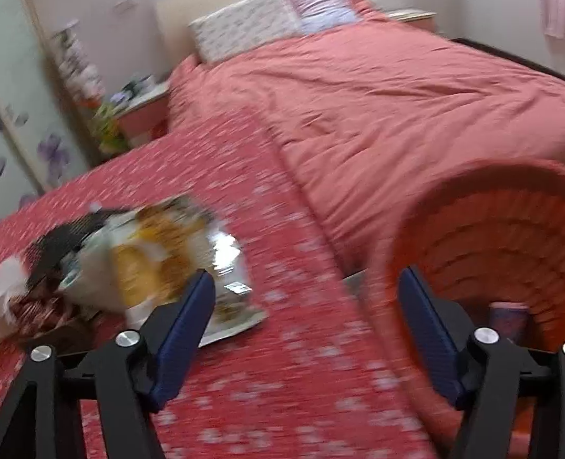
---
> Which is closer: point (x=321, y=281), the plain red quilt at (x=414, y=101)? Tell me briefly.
Point (x=321, y=281) is in front.
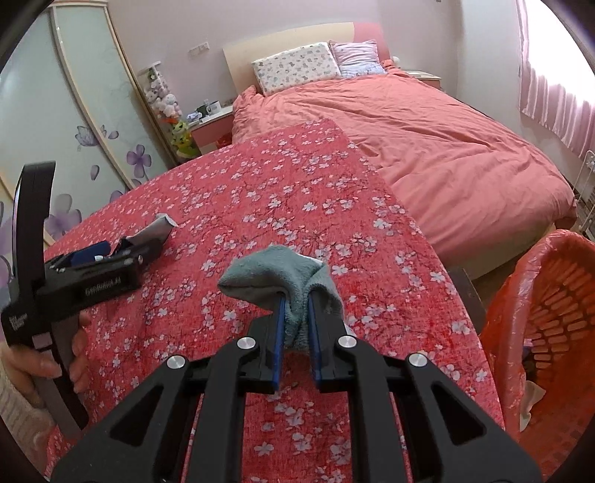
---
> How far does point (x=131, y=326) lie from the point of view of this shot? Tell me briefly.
The depth is 15.0 centimetres.
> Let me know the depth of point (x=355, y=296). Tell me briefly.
It's roughly 13.4 centimetres from the lens.
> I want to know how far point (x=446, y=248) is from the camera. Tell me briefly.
Depth: 42.3 centimetres.
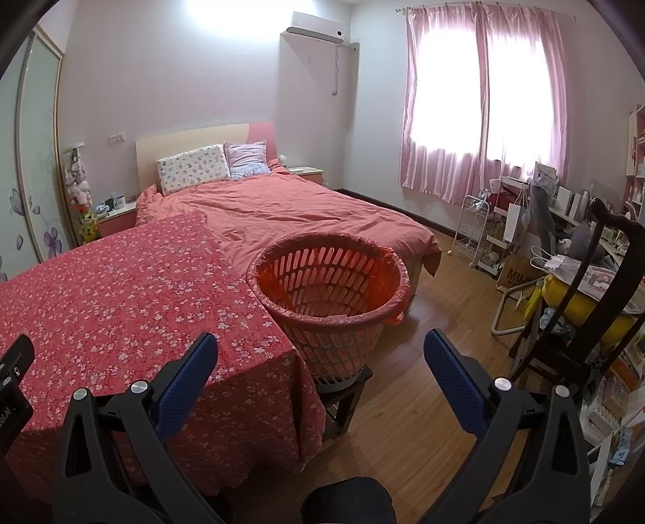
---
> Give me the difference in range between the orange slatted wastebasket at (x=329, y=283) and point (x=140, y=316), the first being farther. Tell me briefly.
The orange slatted wastebasket at (x=329, y=283) is farther by 28.6 centimetres.
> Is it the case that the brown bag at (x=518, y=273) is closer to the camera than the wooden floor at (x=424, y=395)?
No
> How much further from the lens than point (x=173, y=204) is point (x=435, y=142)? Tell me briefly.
Around 56.4 centimetres deeper.
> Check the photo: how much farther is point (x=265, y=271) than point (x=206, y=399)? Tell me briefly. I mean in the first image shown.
Depth difference is 6.2 centimetres.
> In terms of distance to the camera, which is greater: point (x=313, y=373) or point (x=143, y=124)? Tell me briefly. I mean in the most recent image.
Probably point (x=143, y=124).
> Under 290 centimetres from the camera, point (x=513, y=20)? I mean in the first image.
Yes
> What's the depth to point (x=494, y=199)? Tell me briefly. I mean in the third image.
Approximately 146.8 centimetres.
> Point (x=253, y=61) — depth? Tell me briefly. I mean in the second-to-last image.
Looks like 140.0 centimetres.
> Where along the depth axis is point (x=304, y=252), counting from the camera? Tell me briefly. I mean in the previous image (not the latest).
Around 16.5 centimetres.
